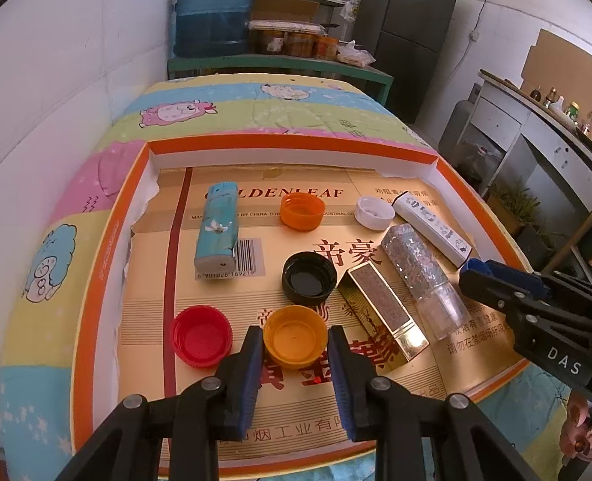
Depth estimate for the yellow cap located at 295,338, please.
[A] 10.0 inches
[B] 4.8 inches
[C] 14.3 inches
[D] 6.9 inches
B
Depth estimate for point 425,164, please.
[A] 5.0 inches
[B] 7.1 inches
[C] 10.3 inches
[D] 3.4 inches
C
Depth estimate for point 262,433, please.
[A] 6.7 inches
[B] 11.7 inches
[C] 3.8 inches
C
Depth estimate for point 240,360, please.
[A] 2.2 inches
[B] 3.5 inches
B
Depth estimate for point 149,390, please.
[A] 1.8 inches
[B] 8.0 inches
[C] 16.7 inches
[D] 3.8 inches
D
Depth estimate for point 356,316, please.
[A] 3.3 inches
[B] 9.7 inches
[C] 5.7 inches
C
